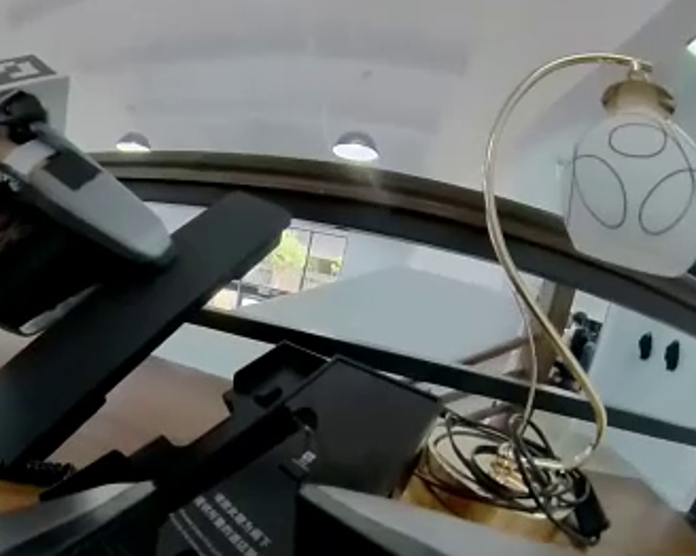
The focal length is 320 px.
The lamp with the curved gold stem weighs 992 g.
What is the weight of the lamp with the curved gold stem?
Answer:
992 g
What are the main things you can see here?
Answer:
A lamp, a dark cable, a black box-like object, ceiling lights and gripper parts
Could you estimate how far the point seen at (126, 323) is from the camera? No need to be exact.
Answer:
~11 cm
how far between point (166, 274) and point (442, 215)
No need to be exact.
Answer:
~36 cm
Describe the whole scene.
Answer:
The view is tilted, with black and grey equipment in the foreground and a gold lamp with a frosted shade on the right. A dark cable is heaped around the lamp's base. Behind them are a dark curved frame, a pale ceiling with round lights, and a bright window.
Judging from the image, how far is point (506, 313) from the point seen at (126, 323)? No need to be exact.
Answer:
~222 cm
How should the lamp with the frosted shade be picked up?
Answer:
Gently, keeping clear of the shade
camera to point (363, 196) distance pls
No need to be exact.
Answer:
~42 cm
